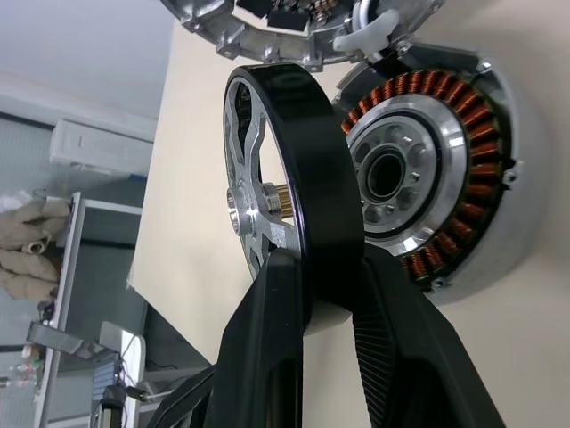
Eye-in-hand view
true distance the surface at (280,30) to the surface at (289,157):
3 in.
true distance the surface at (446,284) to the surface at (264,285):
3 in.
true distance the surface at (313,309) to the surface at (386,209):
3 in.
